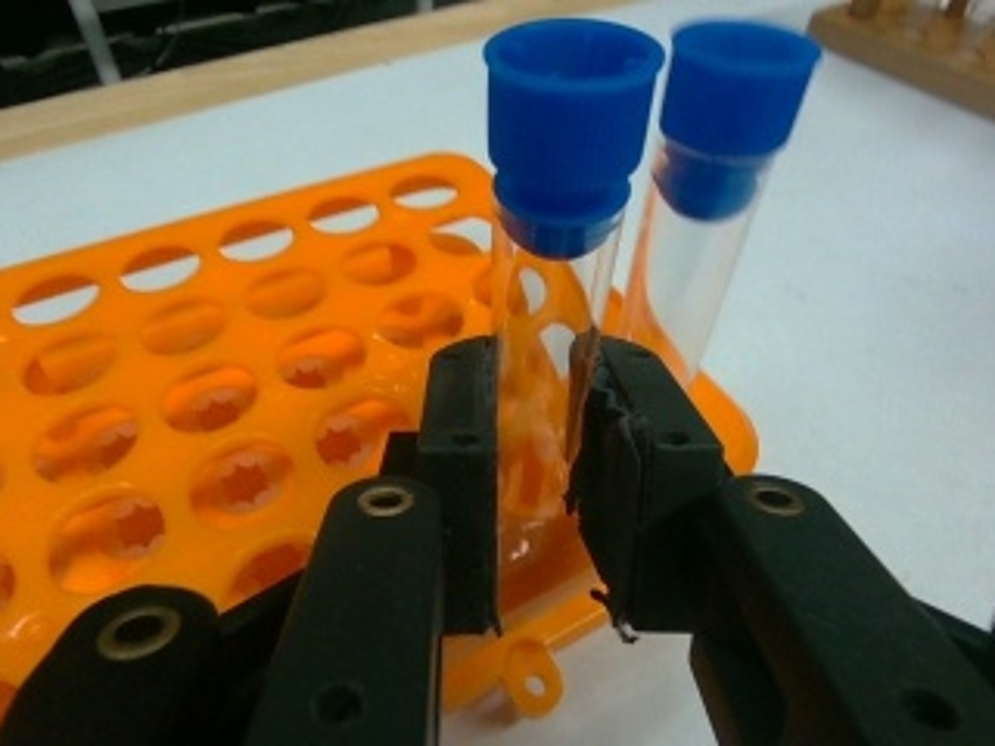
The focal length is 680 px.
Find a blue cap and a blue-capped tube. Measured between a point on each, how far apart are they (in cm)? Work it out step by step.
Blue cap: pixel (573, 66), depth ≈ 5.6 cm
Blue-capped tube: pixel (744, 60), depth ≈ 7.3 cm
Offset in the image plane ≈ 2.2 cm
Depth offset = 7.3 − 5.6 = 1.7 cm
Total distance = √(offset in the image plane² + depth offset²) = √(2.2² + 1.7²) = 2.8 cm
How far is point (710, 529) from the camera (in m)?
0.071
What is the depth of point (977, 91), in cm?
30.9
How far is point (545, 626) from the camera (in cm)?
12.6
